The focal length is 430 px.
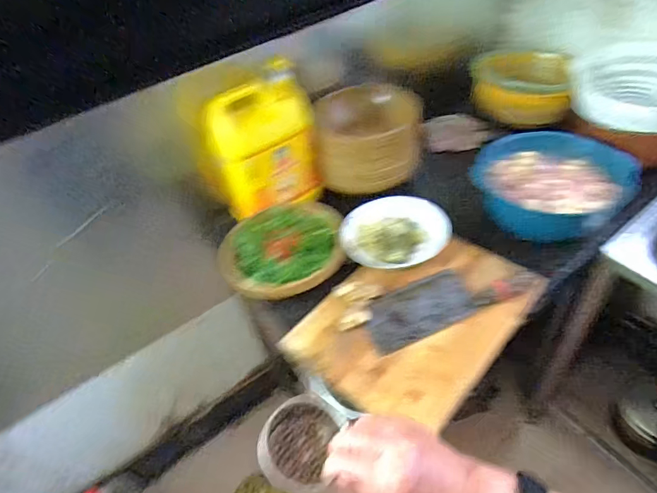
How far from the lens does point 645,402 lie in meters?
1.122

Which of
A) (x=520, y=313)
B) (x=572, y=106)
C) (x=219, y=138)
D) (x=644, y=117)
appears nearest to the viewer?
(x=520, y=313)

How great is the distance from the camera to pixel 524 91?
42.53 inches

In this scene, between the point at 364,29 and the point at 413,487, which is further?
the point at 364,29

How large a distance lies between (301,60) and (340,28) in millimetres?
126

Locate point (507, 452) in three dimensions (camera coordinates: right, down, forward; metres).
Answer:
(0.540, 0.619, 1.272)

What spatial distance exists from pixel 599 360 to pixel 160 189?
1.257 m

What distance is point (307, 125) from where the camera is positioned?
87.4cm

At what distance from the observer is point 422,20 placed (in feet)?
3.560

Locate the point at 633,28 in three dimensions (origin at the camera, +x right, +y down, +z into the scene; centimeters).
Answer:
(65.5, -46.6, 89.0)

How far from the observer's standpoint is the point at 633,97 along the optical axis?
0.918 meters

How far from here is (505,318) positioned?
664mm

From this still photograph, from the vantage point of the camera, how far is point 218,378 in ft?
4.078

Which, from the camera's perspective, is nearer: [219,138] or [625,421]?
[219,138]

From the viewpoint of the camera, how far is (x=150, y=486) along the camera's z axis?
3.723 feet

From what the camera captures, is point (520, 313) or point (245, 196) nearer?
point (520, 313)

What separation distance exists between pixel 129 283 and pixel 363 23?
0.874 meters

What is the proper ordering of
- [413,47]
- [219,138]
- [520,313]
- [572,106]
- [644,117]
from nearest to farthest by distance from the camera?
1. [520,313]
2. [219,138]
3. [644,117]
4. [572,106]
5. [413,47]

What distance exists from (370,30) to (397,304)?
0.754 metres

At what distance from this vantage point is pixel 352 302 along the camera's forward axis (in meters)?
0.725

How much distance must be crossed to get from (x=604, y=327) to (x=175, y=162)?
48.08 inches

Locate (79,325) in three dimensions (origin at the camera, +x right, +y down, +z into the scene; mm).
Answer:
(-587, 187, 1054)

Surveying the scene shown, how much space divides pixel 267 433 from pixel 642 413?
1215mm
